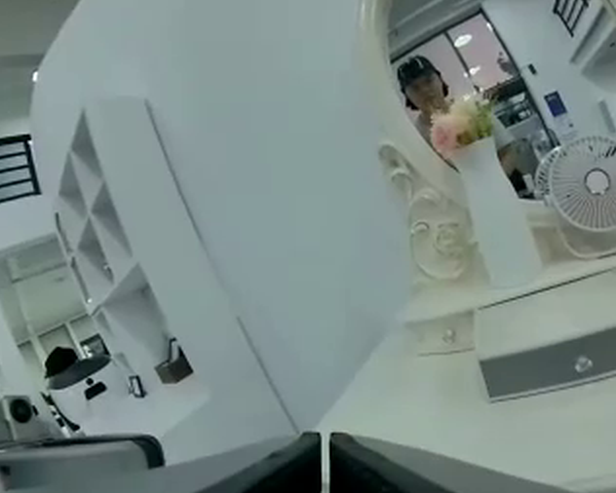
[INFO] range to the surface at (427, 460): 2.8in
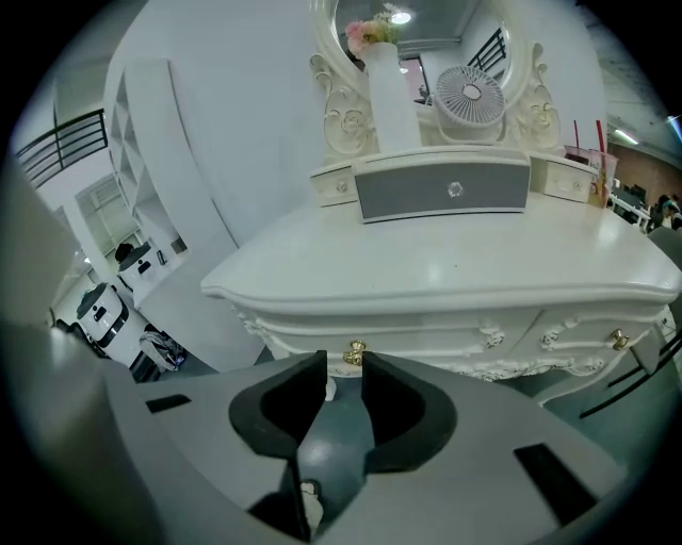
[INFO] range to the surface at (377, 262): 5.7in
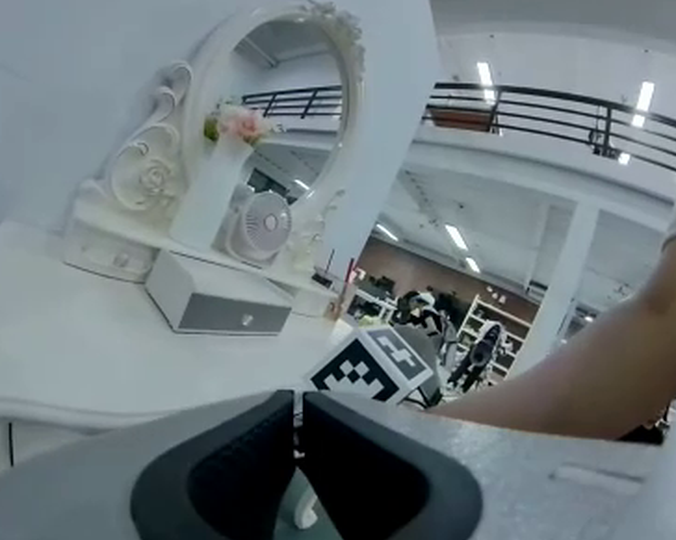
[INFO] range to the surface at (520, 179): 104.5in
